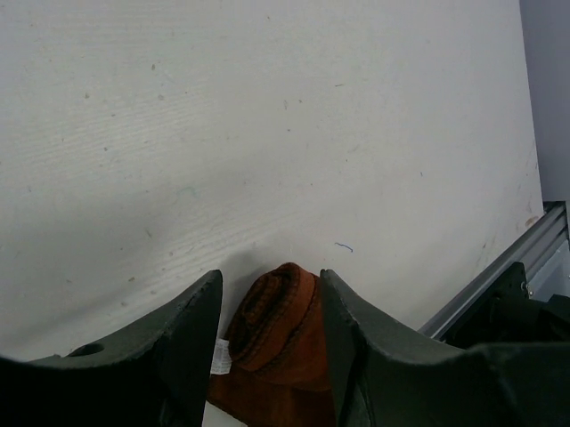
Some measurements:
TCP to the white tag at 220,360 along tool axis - 0.6 centimeters
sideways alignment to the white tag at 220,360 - Left: 4.1 centimeters
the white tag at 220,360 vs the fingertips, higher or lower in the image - Lower
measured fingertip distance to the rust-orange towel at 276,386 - 15.1 centimeters
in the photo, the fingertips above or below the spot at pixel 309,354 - Above
